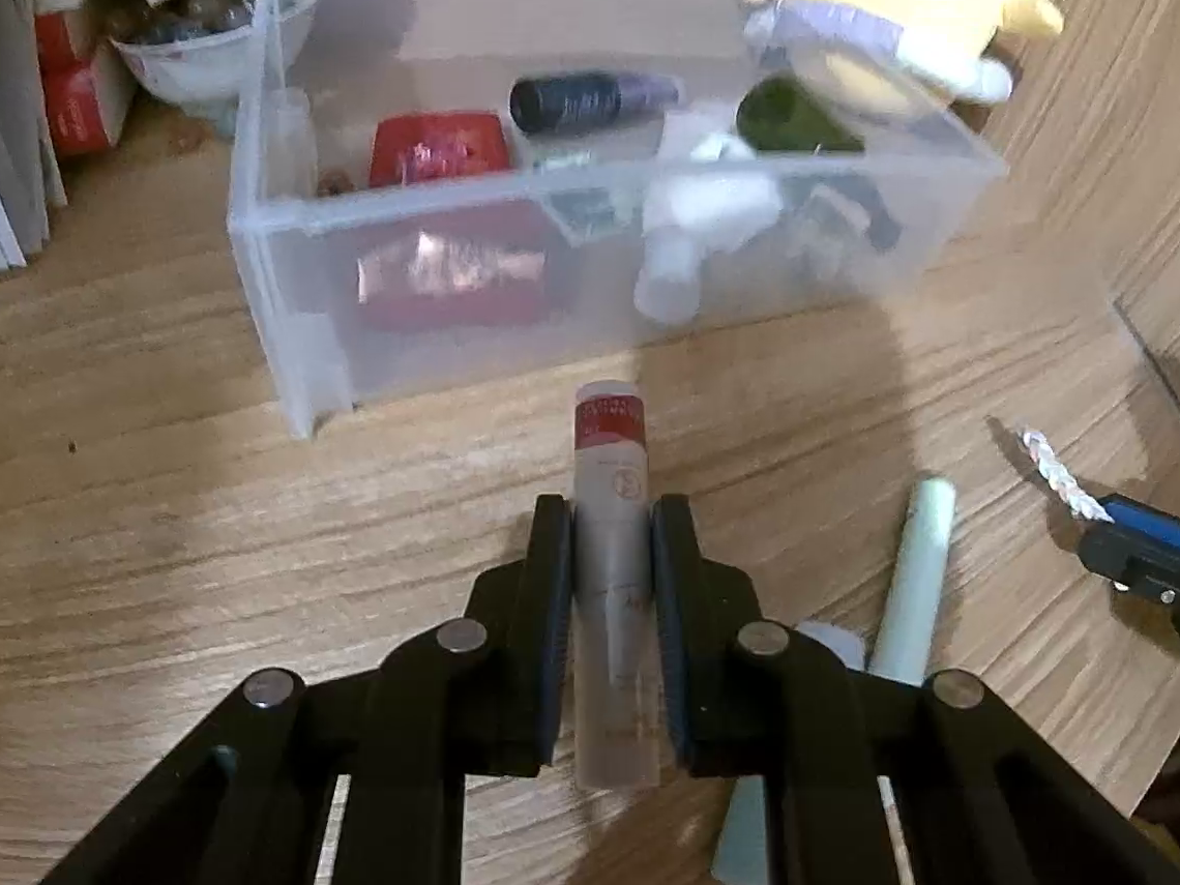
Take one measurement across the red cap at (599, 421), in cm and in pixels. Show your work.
True size ≈ 1.5 cm
Endpoints: (575, 423), (643, 419)
Size in the image = √((643 − 575)² + (423 − 419)²) = 68 px
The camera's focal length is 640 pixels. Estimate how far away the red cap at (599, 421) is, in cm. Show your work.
Depth = focal length × true size / size in the image = 640 × 1.5 / 68 = 14.1 cm
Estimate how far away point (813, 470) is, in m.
0.193
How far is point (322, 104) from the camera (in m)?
0.242
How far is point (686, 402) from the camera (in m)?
0.201
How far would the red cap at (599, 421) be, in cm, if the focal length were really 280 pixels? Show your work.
Depth = focal length × true size / size in the image = 280 × 1.5 / 68 = 6.2 cm
